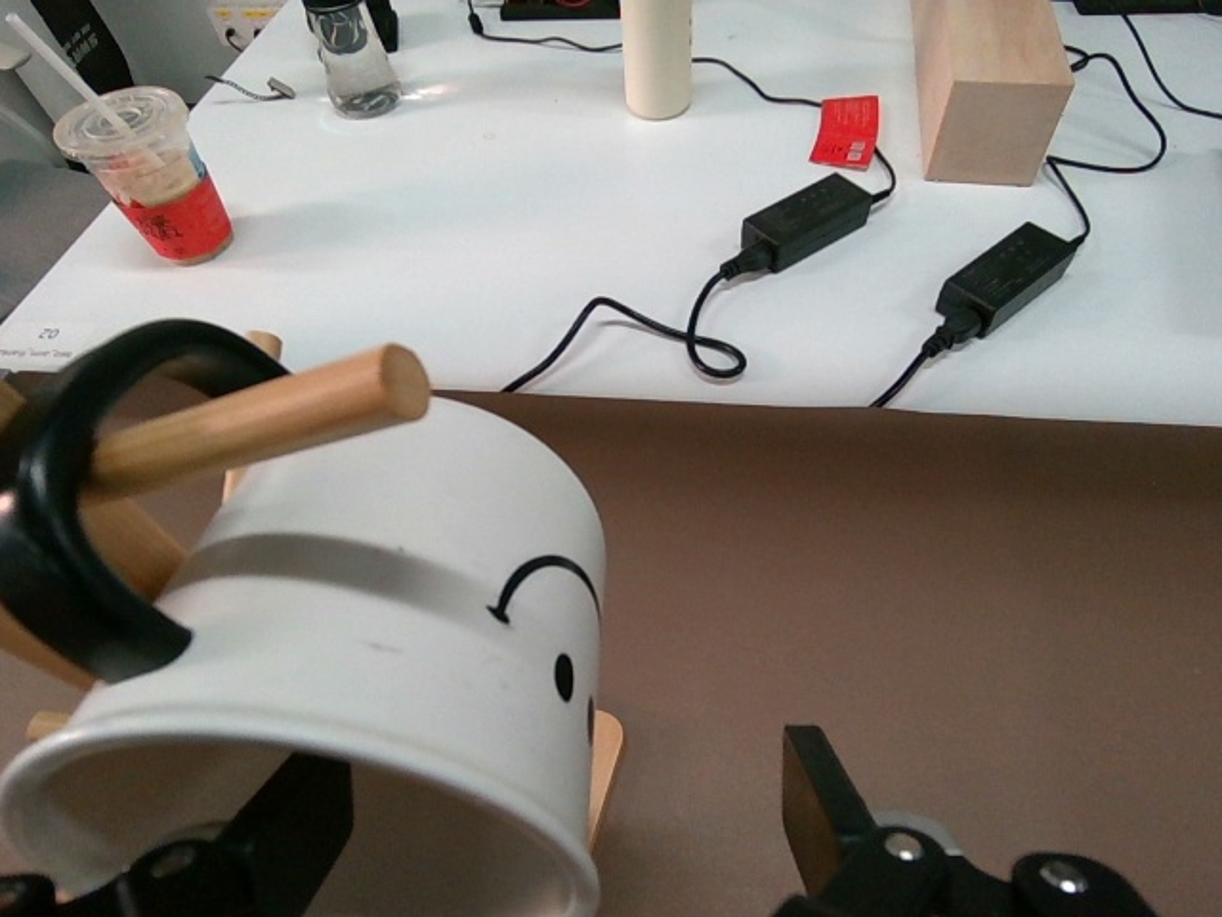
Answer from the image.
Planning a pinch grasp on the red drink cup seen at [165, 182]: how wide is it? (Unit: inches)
Approximately 3.2 in.
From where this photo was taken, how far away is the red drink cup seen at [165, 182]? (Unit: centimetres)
Approximately 59.5 cm.
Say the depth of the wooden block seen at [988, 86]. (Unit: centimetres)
Approximately 60.4 cm.
